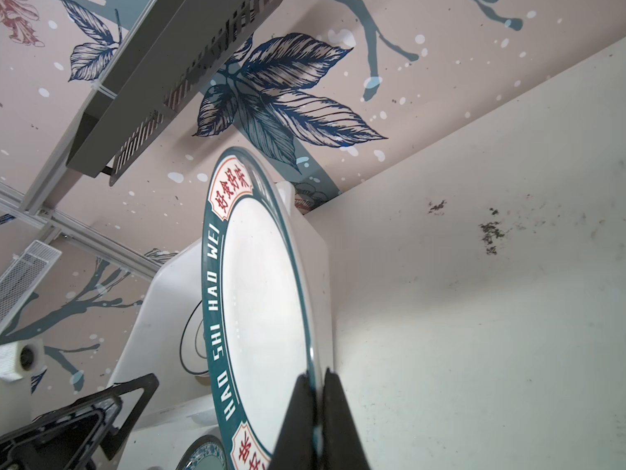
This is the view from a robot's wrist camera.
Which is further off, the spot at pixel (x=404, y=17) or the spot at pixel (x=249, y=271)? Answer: spot at pixel (x=404, y=17)
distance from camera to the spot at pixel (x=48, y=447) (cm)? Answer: 22.5
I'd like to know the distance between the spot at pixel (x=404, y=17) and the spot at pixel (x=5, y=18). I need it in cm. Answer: 61.0
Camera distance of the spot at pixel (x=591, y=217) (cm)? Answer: 29.6
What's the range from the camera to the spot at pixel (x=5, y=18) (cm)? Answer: 43.1
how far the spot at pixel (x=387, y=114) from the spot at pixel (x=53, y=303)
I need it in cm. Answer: 86.6
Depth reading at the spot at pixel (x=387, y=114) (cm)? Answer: 49.9
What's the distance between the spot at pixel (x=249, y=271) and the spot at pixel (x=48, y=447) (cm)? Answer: 22.3
